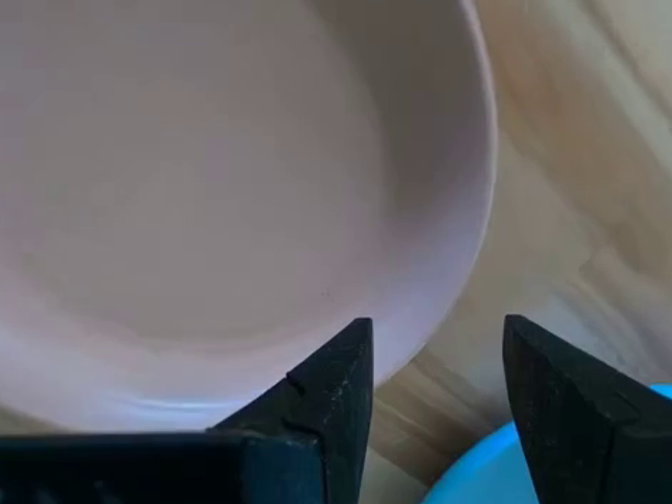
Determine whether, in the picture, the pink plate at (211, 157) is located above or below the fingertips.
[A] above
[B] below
[A]
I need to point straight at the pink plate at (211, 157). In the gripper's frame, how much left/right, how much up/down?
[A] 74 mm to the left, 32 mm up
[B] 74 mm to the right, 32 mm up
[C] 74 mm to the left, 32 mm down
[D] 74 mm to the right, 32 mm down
[A]
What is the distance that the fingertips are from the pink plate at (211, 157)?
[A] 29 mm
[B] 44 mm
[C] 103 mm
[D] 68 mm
[C]
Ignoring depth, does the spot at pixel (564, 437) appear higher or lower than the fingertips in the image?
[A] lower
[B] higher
[A]
